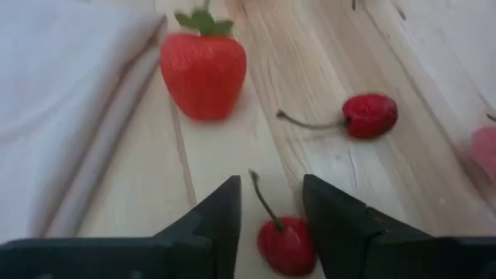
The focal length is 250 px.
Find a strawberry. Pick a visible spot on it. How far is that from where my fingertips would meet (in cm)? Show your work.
Where the fingertips would meet: at (273, 183), depth ≈ 10.9 cm
Strawberry: at (203, 65), depth ≈ 10.3 cm
Forward = object depth - fingertip depth = 10.3 - 10.9 = -0.6 cm
Right of the fingertips ≈ -2.9 cm
Down from the fingertips ≈ -4.9 cm
Total distance = √(forward² + right² + down²) = √((-0.6)² + (-2.9)² + (-4.9)²) = 5.7 cm
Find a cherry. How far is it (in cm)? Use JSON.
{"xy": [287, 244], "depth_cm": 9.6}
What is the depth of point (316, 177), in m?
0.101
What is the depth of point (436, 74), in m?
0.125
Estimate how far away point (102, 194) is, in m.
0.121
